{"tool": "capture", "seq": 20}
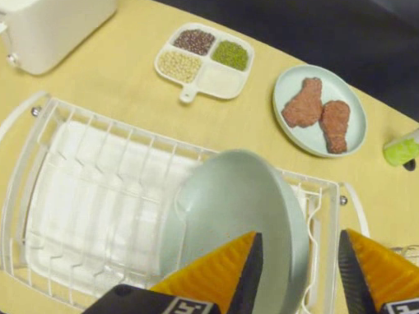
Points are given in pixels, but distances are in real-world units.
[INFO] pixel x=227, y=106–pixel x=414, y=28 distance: 0.460 meters
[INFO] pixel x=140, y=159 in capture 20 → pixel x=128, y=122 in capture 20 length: 0.066 meters
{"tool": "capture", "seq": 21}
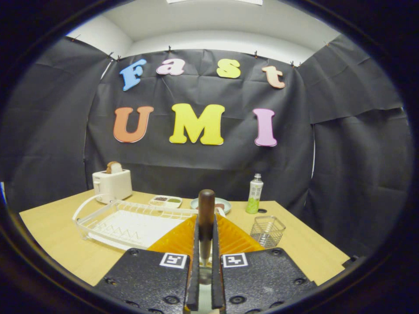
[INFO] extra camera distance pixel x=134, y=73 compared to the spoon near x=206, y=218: 0.663 meters
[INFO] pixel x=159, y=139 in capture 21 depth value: 0.838 meters
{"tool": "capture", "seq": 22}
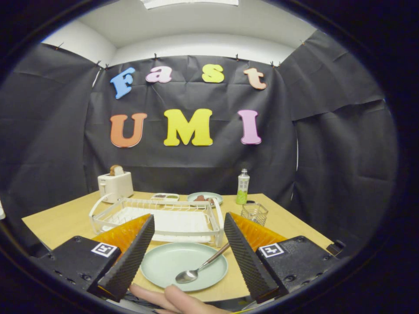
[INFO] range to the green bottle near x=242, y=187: 0.685 meters
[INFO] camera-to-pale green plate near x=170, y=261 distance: 0.225 meters
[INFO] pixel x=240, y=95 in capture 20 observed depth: 0.443 meters
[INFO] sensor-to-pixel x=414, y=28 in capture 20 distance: 0.380 meters
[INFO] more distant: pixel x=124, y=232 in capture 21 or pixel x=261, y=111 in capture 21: pixel x=261, y=111 in capture 21
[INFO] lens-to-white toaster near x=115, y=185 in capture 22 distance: 0.544 meters
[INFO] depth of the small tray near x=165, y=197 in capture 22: 0.742 meters
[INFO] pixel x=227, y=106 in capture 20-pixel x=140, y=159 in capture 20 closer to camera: pixel x=140, y=159 in capture 20
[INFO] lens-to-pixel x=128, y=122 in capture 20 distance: 0.368 meters
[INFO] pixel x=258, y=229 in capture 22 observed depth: 0.102 meters
